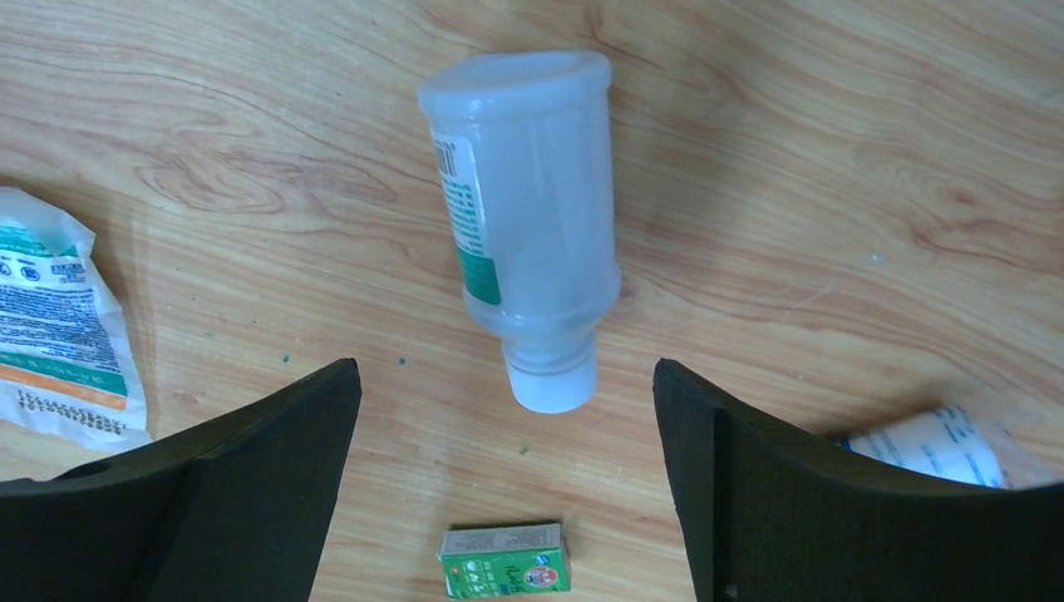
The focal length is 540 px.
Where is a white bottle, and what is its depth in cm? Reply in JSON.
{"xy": [515, 107], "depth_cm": 11.4}
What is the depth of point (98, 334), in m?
0.194
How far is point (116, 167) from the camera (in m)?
0.168
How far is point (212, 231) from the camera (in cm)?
17.9
